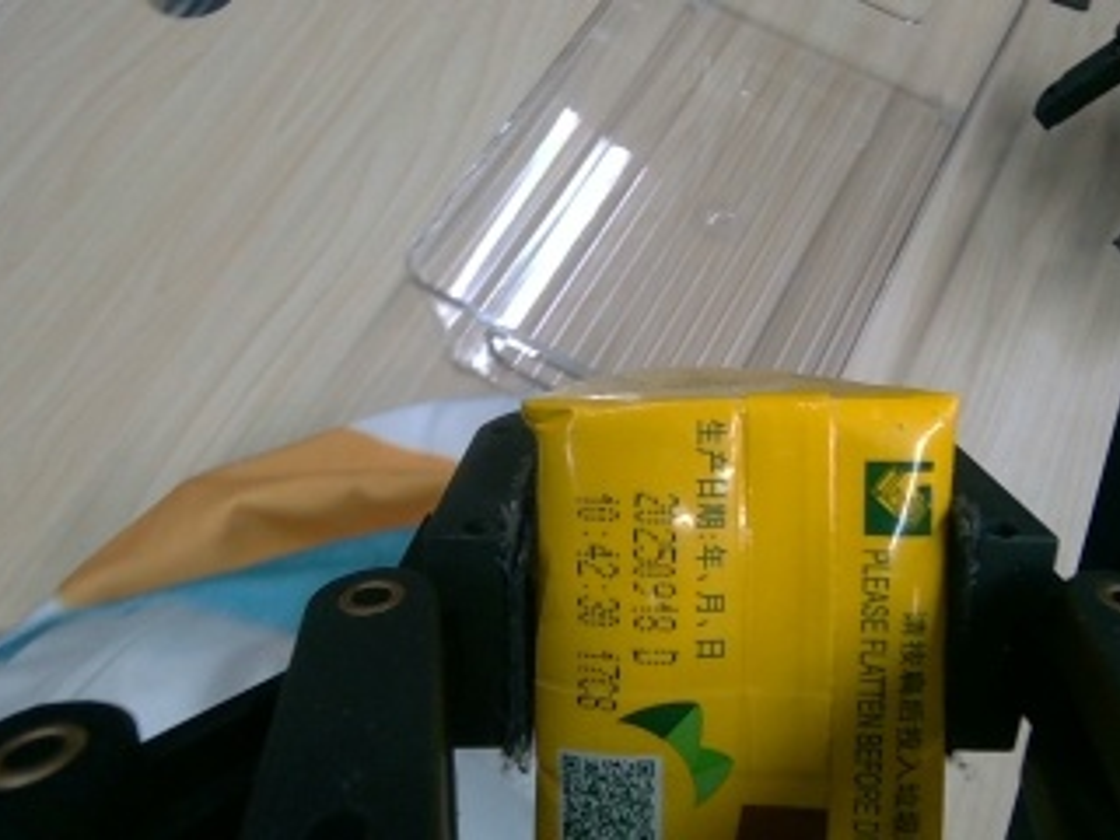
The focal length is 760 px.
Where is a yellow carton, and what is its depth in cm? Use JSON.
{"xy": [747, 488], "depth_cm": 7.3}
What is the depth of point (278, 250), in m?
0.355
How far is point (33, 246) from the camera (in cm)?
34.9
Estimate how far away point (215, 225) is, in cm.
35.7
